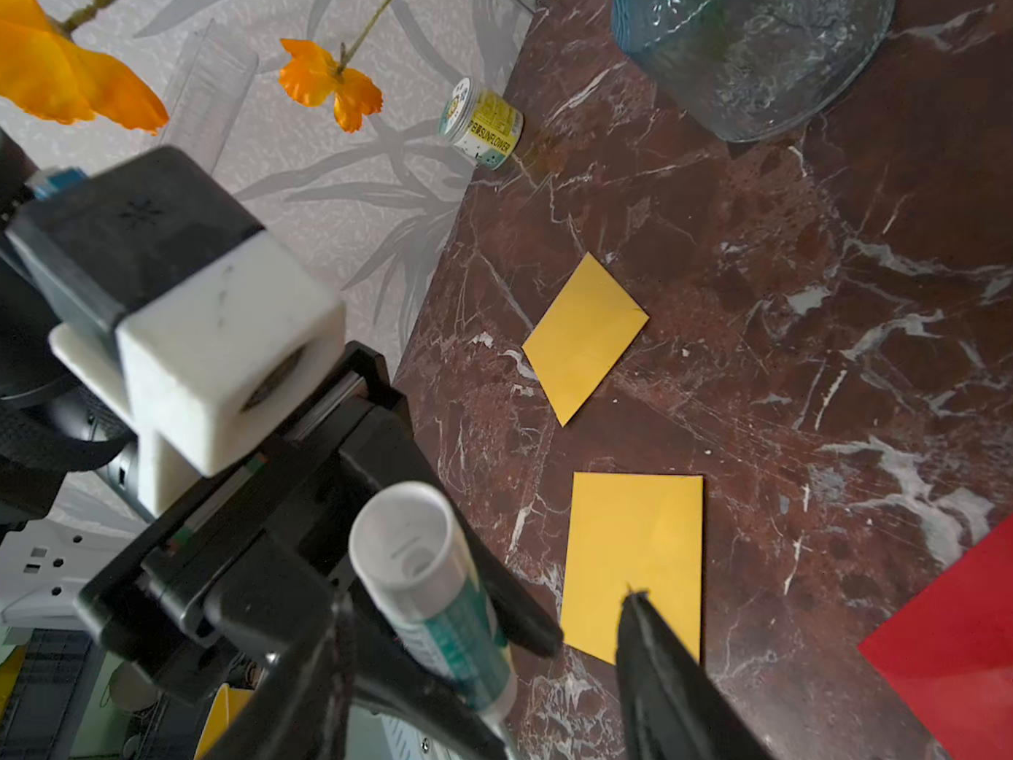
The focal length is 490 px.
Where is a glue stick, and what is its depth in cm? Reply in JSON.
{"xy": [407, 545], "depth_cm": 10.7}
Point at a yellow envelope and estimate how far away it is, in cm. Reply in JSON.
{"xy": [592, 321], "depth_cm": 42.2}
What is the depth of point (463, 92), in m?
0.636
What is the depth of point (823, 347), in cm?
26.5
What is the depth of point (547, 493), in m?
0.407
